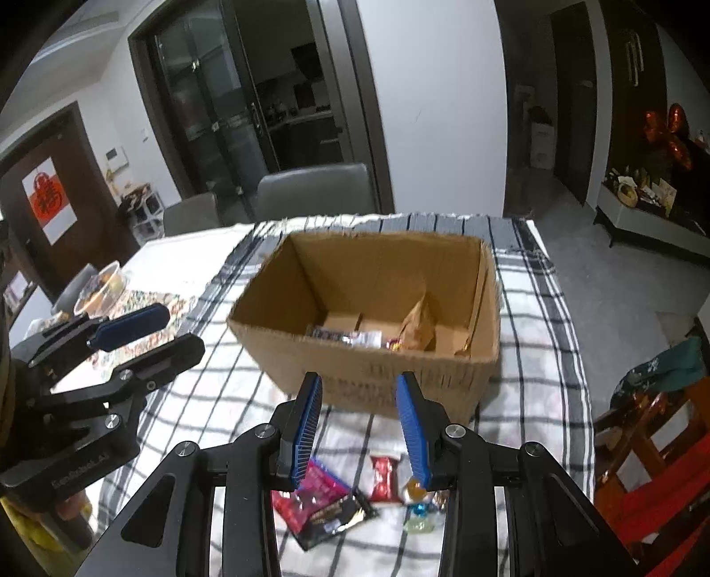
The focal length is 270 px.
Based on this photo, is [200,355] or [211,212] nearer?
[200,355]

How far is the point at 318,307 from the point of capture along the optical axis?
411 millimetres

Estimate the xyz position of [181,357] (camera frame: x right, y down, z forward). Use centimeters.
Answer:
(-9.0, 2.6, 11.6)

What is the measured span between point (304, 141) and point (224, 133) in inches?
76.08

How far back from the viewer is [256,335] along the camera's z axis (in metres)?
0.22

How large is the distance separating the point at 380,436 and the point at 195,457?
25.6 cm

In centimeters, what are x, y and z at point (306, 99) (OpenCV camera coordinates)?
(-71.5, -282.1, 291.3)

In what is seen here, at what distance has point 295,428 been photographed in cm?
7.8

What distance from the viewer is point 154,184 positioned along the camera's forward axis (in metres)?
1.59

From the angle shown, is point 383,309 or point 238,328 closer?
point 238,328

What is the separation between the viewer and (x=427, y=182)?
1251mm

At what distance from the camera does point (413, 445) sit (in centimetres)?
8.3

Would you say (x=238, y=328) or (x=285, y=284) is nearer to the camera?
(x=238, y=328)

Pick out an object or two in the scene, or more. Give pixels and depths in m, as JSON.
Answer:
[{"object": "red wrapped sweet", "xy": [383, 482], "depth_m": 0.231}, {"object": "magenta packet", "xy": [317, 493], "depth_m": 0.230}, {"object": "black packet", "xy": [337, 517], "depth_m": 0.216}, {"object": "tan pouch", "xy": [417, 326], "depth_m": 0.298}]

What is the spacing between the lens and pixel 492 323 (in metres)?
0.19

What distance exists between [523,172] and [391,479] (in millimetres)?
3187

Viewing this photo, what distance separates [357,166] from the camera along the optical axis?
2.081ft

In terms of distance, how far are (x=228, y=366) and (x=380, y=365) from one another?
0.981 feet
